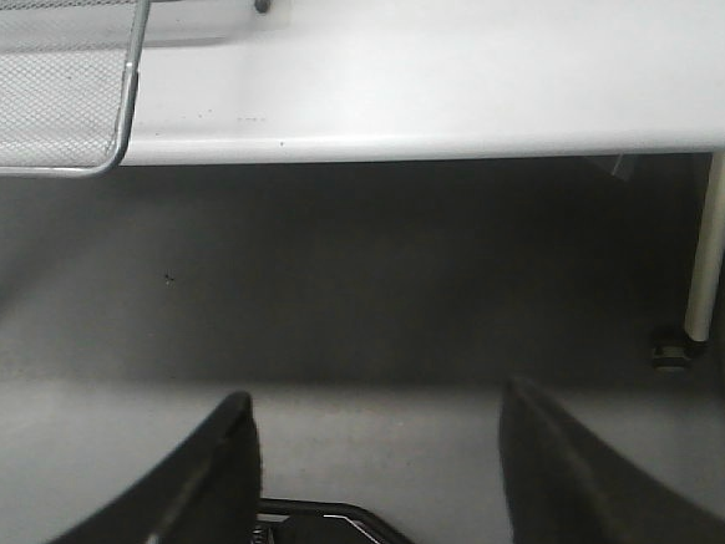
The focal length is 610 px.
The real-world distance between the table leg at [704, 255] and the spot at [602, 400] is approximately 335 millimeters.
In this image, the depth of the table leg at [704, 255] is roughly 779 millimeters.
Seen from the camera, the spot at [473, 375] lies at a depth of 1071 millimeters.
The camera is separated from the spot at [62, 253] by 1250 millimeters.
